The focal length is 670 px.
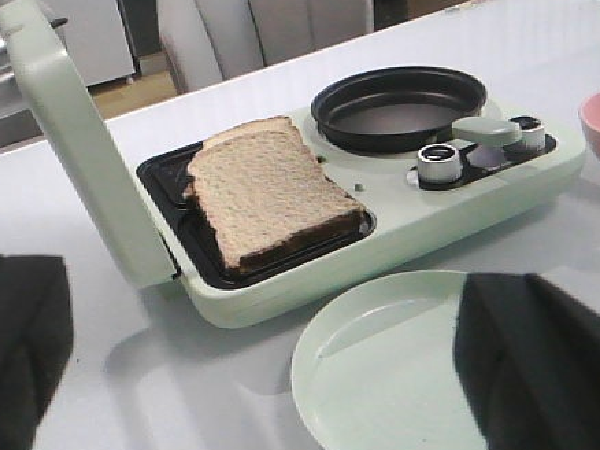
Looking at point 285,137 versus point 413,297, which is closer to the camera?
point 413,297

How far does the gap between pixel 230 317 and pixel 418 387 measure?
12.9 centimetres

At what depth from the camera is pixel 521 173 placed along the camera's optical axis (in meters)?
0.534

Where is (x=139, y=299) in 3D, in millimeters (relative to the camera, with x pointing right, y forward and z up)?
(-134, 561, -62)

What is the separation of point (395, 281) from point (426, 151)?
113mm

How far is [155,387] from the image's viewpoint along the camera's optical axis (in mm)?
477

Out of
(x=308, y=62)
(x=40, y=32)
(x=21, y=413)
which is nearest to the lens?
(x=21, y=413)

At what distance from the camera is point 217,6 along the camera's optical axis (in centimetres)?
140.6

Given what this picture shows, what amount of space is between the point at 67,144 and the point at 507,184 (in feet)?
1.085

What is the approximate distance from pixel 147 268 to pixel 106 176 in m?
0.070

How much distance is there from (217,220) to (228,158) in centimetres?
7.2

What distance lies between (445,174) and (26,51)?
318 mm

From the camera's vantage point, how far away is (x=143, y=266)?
16.25 inches

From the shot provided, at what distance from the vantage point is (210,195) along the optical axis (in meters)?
0.521

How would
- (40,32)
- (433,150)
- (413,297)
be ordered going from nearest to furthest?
(40,32) < (413,297) < (433,150)

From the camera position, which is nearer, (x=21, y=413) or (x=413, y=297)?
(x=21, y=413)

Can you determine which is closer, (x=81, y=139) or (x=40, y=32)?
(x=81, y=139)

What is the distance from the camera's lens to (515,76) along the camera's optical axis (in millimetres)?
847

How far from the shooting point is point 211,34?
1408 mm

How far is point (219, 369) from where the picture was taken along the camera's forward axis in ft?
1.581

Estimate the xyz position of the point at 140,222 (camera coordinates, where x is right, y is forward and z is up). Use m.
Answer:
(-0.095, 0.397, 0.001)

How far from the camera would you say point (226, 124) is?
2.775ft

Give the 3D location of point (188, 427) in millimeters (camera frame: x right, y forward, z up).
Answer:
(-72, 443, -128)
